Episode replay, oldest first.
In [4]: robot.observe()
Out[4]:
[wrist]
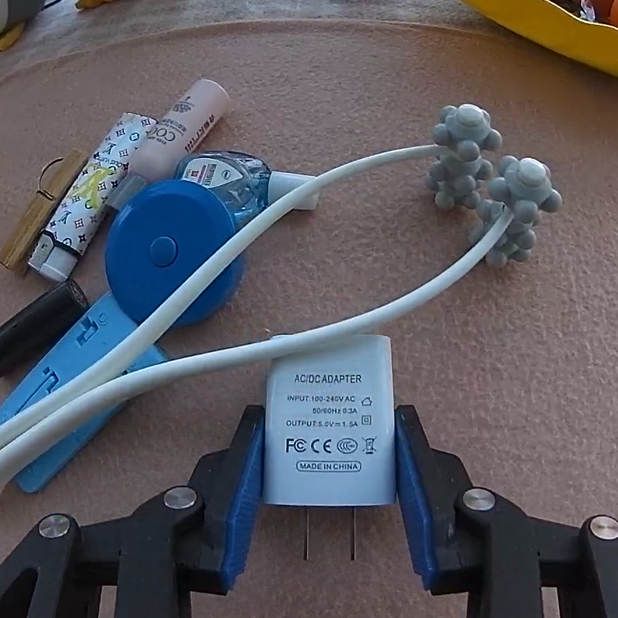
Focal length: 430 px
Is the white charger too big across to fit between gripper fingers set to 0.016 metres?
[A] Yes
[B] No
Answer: [A] Yes
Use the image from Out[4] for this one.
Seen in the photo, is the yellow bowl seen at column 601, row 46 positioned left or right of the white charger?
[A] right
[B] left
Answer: [A] right
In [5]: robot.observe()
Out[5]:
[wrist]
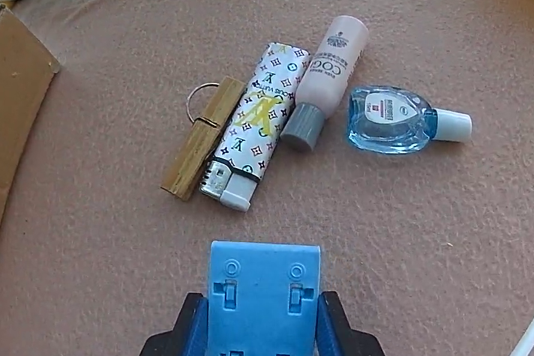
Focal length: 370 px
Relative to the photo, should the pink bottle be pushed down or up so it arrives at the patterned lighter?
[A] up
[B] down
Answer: [B] down
